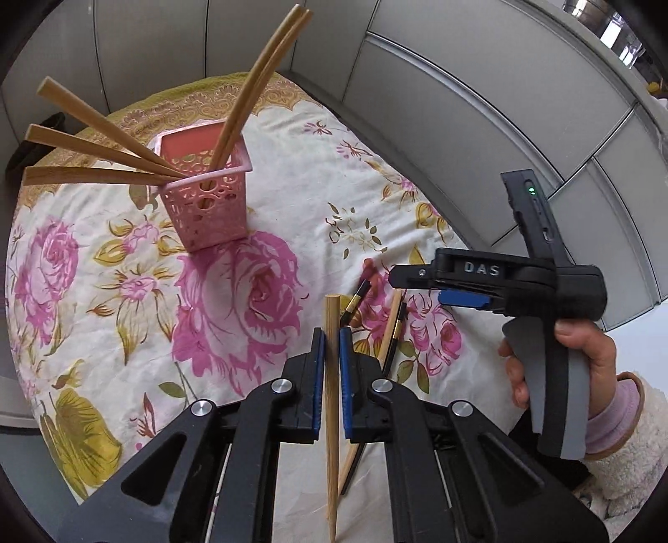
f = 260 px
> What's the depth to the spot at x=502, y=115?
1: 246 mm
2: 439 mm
2
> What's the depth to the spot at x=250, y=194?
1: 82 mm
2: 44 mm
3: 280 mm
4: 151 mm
3
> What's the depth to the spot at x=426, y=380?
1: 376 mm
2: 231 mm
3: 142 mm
2
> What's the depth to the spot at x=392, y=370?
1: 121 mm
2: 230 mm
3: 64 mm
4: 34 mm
2
